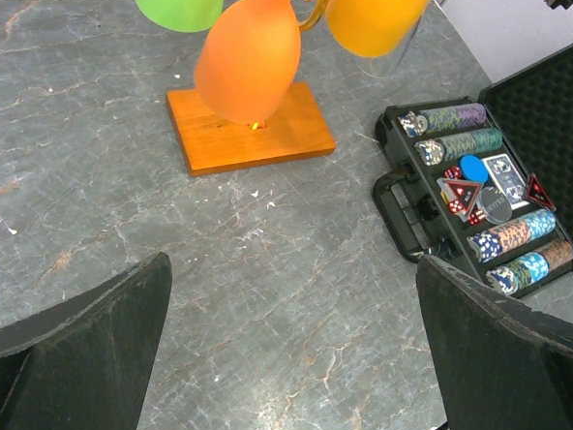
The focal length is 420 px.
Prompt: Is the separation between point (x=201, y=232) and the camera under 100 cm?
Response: yes

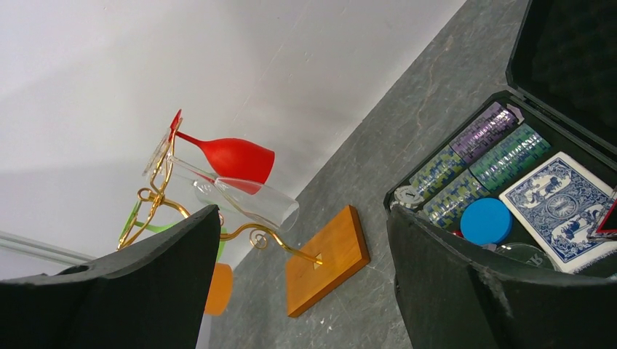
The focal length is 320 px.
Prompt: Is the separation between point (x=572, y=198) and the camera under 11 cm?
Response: no

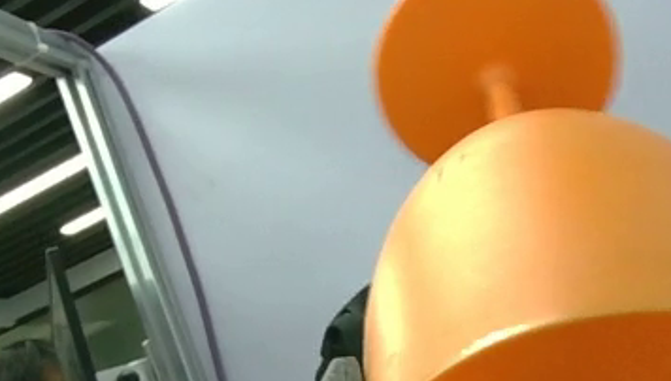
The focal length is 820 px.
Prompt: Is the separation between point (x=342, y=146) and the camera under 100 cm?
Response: yes

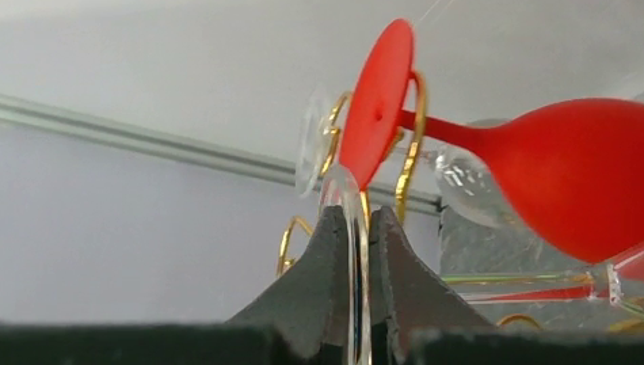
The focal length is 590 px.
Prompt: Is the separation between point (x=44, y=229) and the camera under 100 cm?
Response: yes

